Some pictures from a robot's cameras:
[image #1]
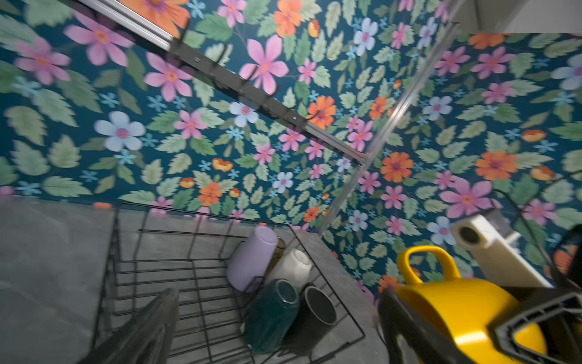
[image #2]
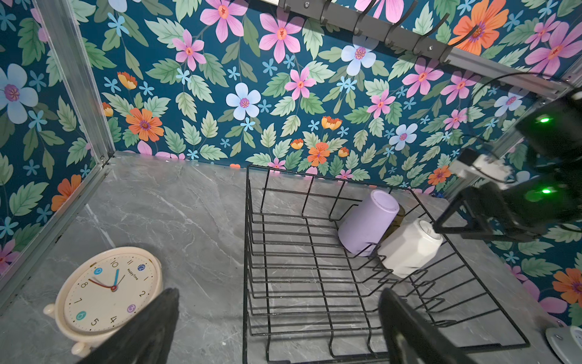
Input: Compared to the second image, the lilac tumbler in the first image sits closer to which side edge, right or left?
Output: left
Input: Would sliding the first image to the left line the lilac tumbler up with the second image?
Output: no
